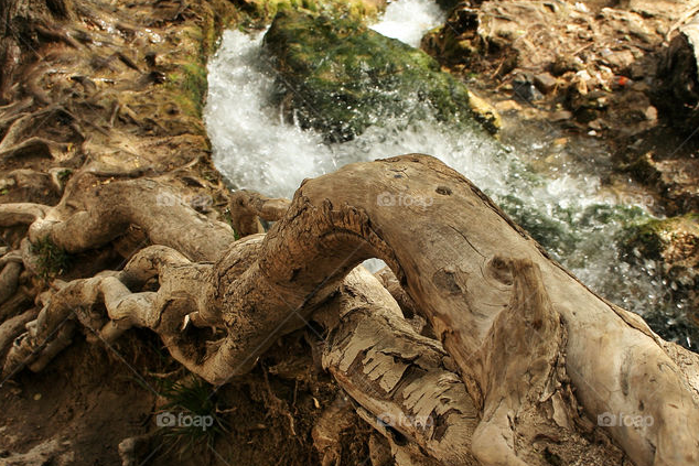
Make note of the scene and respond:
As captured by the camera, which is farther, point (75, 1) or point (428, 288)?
point (75, 1)

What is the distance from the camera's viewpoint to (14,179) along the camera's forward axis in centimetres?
492

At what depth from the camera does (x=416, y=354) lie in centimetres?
267

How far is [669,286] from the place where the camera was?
187 inches

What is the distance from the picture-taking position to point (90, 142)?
513 cm

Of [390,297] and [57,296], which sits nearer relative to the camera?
[390,297]

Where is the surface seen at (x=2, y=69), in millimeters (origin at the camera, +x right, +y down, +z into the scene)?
(-2678, -1264, 5667)

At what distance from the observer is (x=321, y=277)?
288 cm

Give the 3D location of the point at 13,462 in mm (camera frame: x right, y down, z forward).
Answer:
(-1592, 1089, 3502)

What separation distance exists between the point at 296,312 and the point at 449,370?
0.74 metres

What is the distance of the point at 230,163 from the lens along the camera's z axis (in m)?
6.02

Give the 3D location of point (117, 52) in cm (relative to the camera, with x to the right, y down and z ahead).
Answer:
(-200, -156, 627)

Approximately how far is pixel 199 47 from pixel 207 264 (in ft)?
13.1

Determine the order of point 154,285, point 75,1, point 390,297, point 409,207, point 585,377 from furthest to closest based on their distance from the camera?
point 75,1, point 154,285, point 390,297, point 409,207, point 585,377

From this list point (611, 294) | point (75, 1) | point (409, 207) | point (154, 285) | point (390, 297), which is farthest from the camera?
point (75, 1)

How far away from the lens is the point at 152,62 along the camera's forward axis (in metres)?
6.31

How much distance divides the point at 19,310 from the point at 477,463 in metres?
3.33

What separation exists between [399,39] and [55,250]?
524 centimetres

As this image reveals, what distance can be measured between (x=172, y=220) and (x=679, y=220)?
354cm

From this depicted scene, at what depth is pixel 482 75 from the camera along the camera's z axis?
7.49 metres

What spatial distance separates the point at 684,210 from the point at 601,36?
2.71m

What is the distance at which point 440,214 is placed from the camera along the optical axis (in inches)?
97.0

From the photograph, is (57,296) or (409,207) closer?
(409,207)
